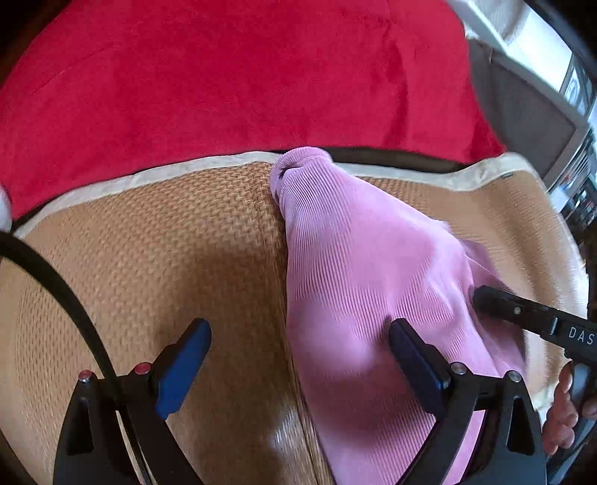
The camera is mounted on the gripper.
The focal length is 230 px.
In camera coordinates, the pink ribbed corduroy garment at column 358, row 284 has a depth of 10.9 cm.
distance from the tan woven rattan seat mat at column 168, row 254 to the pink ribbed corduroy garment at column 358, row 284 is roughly 14.8 cm
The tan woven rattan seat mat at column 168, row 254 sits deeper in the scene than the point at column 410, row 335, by 7.9 cm.
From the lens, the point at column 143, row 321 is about 13.5 cm away.
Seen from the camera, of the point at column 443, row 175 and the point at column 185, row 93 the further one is the point at column 443, row 175.
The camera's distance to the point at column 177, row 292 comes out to 15.2 cm.
